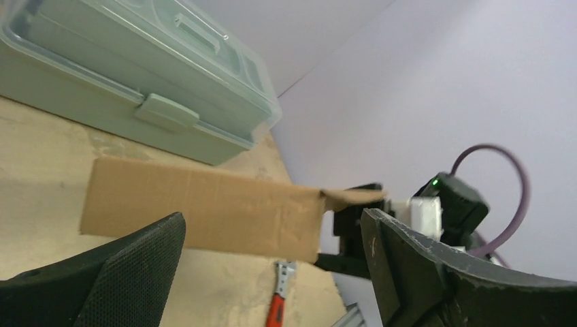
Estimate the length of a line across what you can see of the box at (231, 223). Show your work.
Actual size ≈ 6.0 cm
Endpoints: (228, 252), (237, 176)
Apparent size = √((237 − 228)² + (252 − 176)²) = 77 px
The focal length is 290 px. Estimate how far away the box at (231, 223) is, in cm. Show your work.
Depth = focal length × actual size ÷ apparent size = 290 × 6.0 ÷ 77 = 22.6 cm
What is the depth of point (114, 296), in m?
0.086
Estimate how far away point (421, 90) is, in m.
0.800
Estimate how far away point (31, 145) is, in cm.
39.8
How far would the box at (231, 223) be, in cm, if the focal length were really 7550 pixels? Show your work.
Depth = focal length × actual size ÷ apparent size = 7550 × 6.0 ÷ 77 = 588.3 cm
